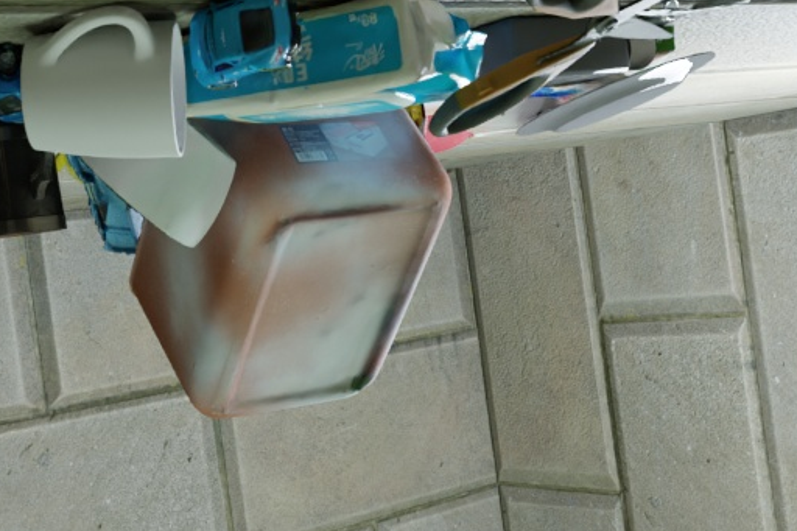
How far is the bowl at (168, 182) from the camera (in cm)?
97.6
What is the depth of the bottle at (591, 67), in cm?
112.8
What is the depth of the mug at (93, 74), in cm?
83.5
